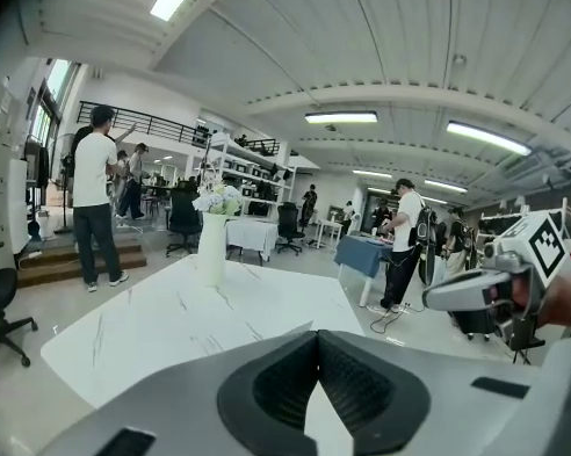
What is the depth value of the spot at pixel (396, 107) (m)? Use a full sentence.
=> Seen from the camera, the spot at pixel (396, 107) lies at a depth of 2.12m.
Please give distance of the spot at pixel (396, 107) from the spot at pixel (397, 275). Report lengths in m. Use a full sentence.
=> The real-world distance between the spot at pixel (396, 107) and the spot at pixel (397, 275) is approximately 2.53m.
Which lies at the greater depth: the spot at pixel (397, 275) or the spot at pixel (182, 229)? Use a full sentence.
=> For the spot at pixel (397, 275) versus the spot at pixel (182, 229), the deeper object is the spot at pixel (182, 229).
Can you tell how far the spot at pixel (356, 301) is from the camera (m)? Use a full sentence.
=> The photo places the spot at pixel (356, 301) at a depth of 2.01m.
Quick one: depth of the spot at pixel (286, 122) (m)? Use a full sentence.
=> The spot at pixel (286, 122) lies at roughly 3.68m from the camera.
